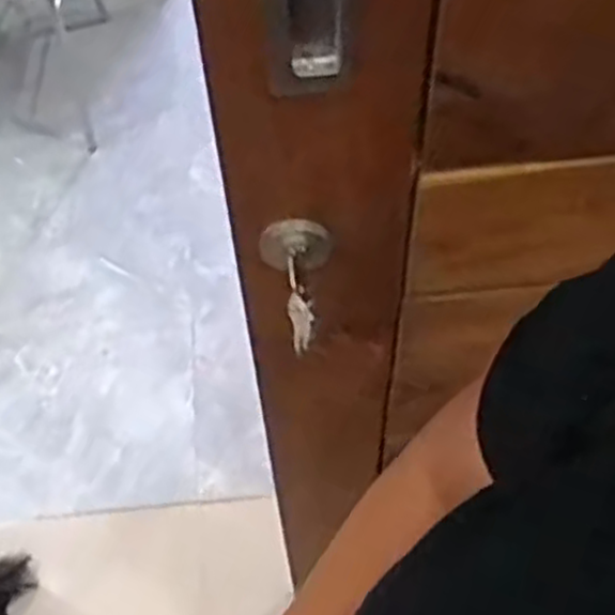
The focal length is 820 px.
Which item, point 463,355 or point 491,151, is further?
point 463,355

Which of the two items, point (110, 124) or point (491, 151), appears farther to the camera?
point (110, 124)

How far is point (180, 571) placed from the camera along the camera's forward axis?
1.327 m

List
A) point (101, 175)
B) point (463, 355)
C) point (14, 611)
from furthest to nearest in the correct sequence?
point (101, 175)
point (14, 611)
point (463, 355)

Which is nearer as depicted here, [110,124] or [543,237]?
[543,237]

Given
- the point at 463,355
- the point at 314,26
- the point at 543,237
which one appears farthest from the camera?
the point at 463,355

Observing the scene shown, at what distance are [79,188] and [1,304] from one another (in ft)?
0.966

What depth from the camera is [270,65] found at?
0.410 metres

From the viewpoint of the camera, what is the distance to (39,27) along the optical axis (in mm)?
1883

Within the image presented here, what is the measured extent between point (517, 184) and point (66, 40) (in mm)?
1576

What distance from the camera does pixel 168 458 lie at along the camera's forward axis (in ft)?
4.789

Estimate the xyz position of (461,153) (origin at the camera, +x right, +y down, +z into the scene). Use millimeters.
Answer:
(90, -90, 481)

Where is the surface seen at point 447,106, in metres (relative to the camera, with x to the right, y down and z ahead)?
(0.076, -0.109, 0.447)

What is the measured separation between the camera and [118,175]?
170.3 centimetres

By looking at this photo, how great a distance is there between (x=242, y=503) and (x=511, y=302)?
2.732 feet

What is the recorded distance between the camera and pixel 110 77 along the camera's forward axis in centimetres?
186.5

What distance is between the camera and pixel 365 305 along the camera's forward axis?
60.4cm

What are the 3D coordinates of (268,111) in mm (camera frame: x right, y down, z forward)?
(-20, -104, 435)

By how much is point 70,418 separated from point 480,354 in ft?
3.161

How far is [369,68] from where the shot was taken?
41.8cm

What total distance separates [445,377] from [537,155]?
273mm

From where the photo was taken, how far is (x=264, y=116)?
43.8 cm

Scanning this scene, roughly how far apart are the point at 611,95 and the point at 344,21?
15.4 cm
